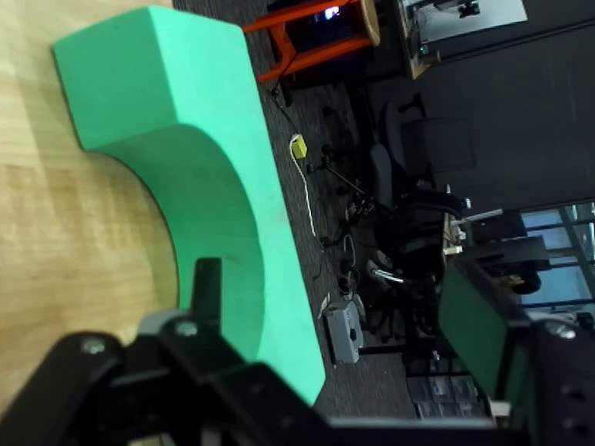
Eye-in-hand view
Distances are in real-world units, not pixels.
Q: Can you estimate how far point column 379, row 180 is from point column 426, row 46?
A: 1.10 metres
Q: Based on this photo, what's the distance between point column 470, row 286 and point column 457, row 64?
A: 4.81 metres
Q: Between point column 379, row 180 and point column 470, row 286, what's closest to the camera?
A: point column 470, row 286
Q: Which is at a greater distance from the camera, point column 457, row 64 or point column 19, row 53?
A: point column 457, row 64
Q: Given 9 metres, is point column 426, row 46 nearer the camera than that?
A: yes
